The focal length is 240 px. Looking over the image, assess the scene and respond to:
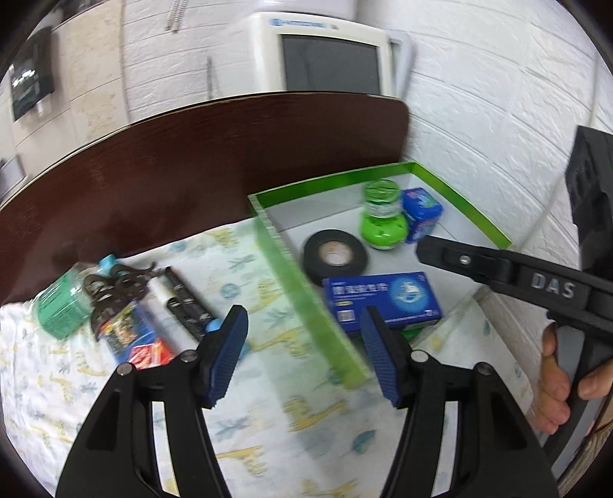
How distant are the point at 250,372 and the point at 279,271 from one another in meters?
0.102

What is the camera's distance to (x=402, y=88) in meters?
0.284

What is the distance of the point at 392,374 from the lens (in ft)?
0.229

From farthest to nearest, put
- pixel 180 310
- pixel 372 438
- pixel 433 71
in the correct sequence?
pixel 433 71, pixel 180 310, pixel 372 438

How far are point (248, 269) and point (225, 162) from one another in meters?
0.120

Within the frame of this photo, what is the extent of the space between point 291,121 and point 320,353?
0.234m

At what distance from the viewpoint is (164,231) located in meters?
0.235

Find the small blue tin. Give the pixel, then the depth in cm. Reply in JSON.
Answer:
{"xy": [422, 213], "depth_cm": 26.2}

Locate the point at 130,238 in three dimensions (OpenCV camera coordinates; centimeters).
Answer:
(-20.6, -1.4, 21.5)

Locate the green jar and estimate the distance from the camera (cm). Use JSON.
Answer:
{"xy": [383, 220], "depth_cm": 25.8}

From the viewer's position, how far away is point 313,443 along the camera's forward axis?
0.142 meters

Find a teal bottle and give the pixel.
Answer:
(58, 307)

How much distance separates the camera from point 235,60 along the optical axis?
25.2 cm

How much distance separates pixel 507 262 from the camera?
2.68 inches

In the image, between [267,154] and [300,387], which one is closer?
[300,387]

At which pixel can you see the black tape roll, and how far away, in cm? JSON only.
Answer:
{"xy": [336, 258], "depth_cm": 25.2}

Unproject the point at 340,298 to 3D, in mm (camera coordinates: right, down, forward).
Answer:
(28, 41, 196)

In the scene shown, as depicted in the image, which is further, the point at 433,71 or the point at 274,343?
the point at 433,71

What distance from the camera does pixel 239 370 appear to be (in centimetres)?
18.2

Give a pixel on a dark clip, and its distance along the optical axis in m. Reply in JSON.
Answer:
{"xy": [115, 291], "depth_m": 0.180}

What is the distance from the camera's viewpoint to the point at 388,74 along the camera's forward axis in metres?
0.270

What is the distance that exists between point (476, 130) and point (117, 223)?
0.456 metres

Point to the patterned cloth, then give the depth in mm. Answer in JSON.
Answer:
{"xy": [276, 414], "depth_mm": 159}
